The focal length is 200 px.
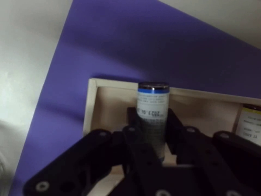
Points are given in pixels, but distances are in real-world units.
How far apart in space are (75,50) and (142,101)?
0.086 meters

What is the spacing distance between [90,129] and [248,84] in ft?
0.588

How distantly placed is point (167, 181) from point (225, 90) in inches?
7.05

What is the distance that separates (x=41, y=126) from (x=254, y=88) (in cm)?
23.2

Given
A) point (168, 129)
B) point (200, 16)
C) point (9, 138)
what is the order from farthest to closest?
point (200, 16) → point (9, 138) → point (168, 129)

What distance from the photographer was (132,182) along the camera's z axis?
0.280ft

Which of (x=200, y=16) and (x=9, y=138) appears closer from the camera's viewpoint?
(x=9, y=138)

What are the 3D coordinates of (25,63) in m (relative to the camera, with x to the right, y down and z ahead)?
(-0.098, -0.032, 0.179)

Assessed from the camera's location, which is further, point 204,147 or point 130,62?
point 130,62

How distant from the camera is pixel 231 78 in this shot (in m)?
0.228

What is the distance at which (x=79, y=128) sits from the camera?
0.650 ft

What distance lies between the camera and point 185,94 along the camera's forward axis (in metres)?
0.194

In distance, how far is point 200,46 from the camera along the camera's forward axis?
0.707 ft

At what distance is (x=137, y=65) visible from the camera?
0.203 m

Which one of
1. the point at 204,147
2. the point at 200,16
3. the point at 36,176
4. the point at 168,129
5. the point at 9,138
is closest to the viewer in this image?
the point at 36,176

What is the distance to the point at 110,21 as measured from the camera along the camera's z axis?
0.191m

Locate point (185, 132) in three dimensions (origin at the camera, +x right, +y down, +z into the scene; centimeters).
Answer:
(3.5, 2.2, 13.0)

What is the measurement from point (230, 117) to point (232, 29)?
94 mm

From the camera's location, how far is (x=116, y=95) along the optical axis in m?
0.192

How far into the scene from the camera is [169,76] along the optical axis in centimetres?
21.2

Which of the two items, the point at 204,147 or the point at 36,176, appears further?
the point at 204,147

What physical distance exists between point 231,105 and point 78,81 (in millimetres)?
164

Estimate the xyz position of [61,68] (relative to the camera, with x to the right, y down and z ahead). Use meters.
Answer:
(-0.067, -0.029, 0.187)
